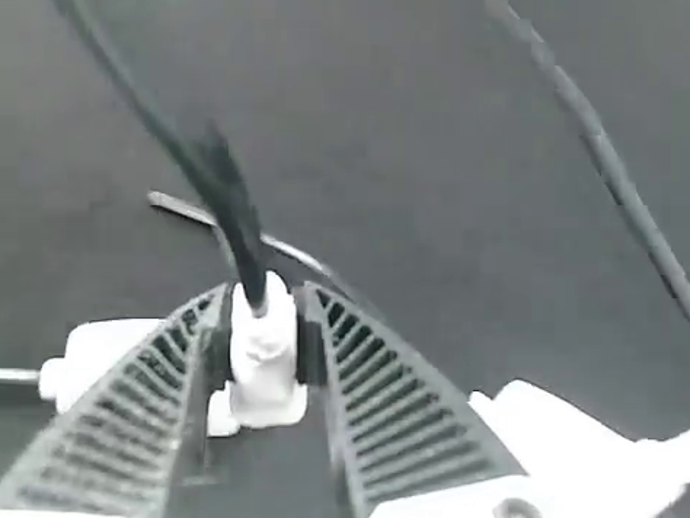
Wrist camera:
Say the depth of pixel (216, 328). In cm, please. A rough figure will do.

~12 cm

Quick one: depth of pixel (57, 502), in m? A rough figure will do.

~0.08 m

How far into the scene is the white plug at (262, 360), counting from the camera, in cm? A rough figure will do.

~12 cm

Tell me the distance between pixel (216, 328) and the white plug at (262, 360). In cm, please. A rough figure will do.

~1 cm

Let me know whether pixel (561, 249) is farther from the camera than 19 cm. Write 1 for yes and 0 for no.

1

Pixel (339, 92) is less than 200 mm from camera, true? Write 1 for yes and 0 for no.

0

